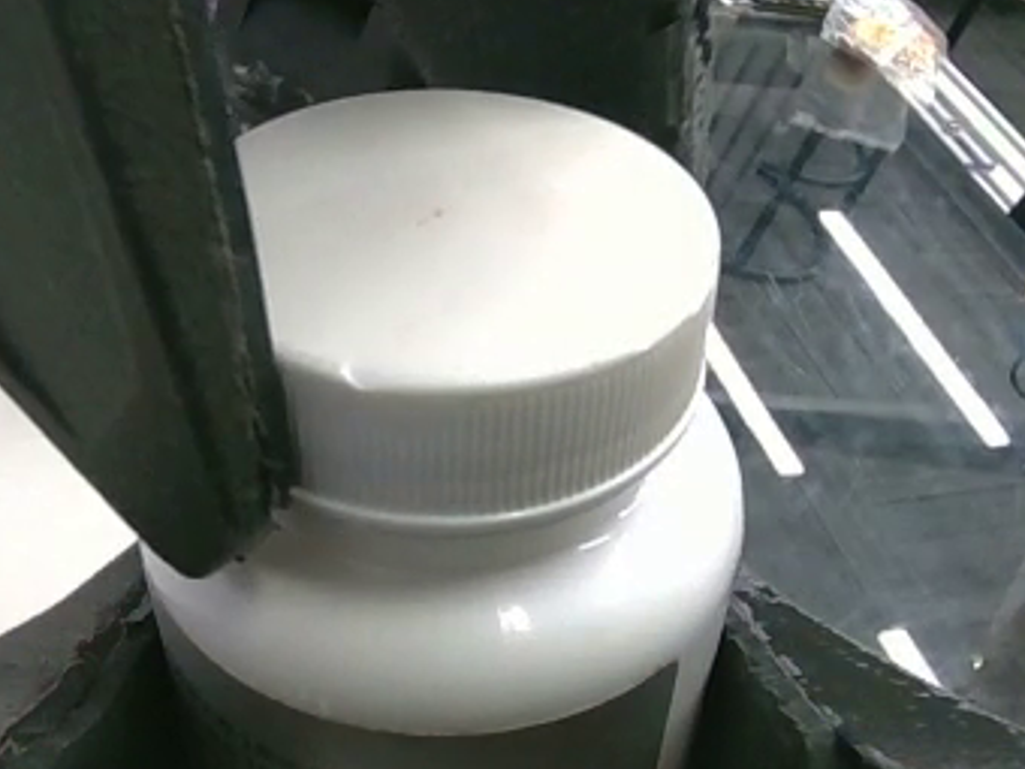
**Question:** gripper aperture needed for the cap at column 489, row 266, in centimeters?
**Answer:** 3.0

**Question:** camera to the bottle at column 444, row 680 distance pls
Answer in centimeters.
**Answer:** 8.2

